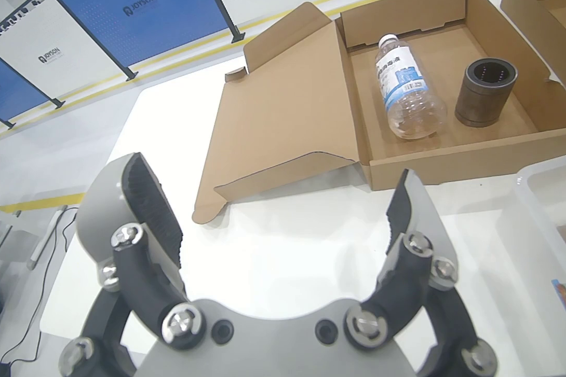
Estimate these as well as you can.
Input: Bucketing x into two bins where bin 0 is the left half, which does the dark metal cylinder located at (483,106) fall in, column 0 or column 1?
Output: column 1
Input: Which side border of the image, left or right, has more space between it and the dark metal cylinder located at (483,106)?
Output: left
